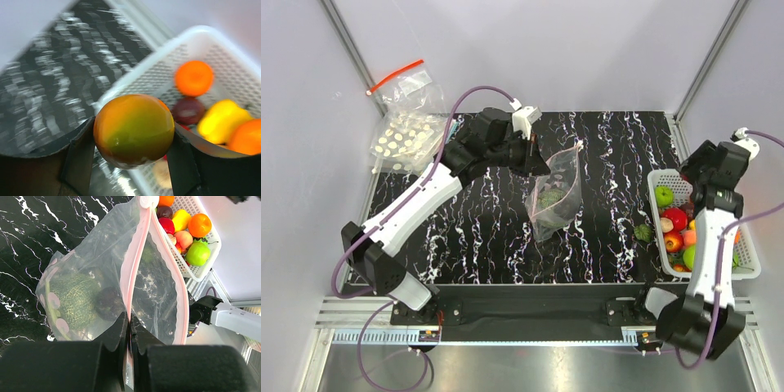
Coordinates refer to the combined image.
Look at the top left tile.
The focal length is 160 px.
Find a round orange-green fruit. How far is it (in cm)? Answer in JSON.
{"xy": [135, 122], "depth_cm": 9.8}
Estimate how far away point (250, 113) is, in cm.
29.8
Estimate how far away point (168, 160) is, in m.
0.125
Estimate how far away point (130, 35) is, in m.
0.441
